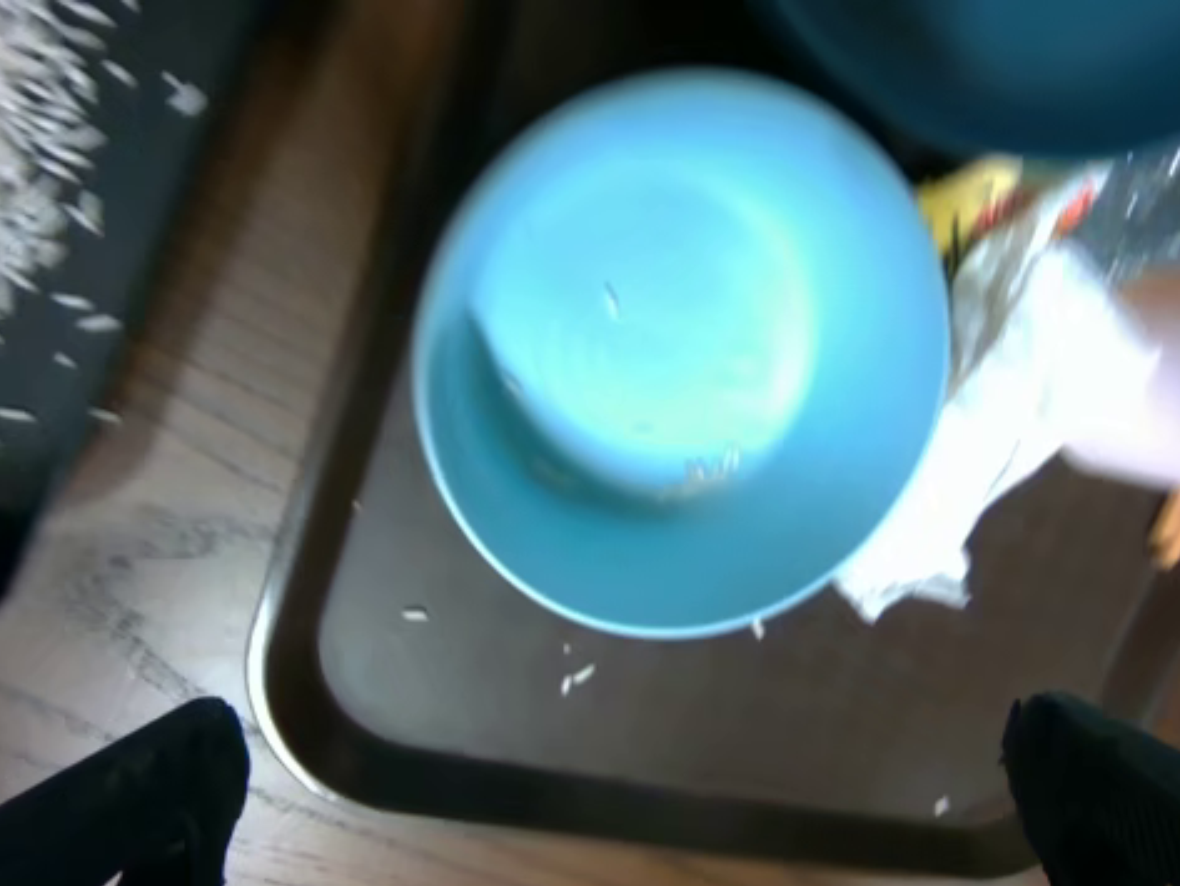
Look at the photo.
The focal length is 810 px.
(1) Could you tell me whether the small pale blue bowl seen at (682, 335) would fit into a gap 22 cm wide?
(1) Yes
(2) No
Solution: (1) Yes
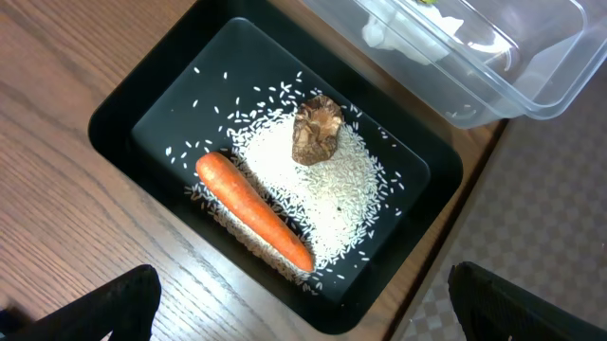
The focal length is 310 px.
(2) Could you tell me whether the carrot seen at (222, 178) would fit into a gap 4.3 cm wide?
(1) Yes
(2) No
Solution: (1) Yes
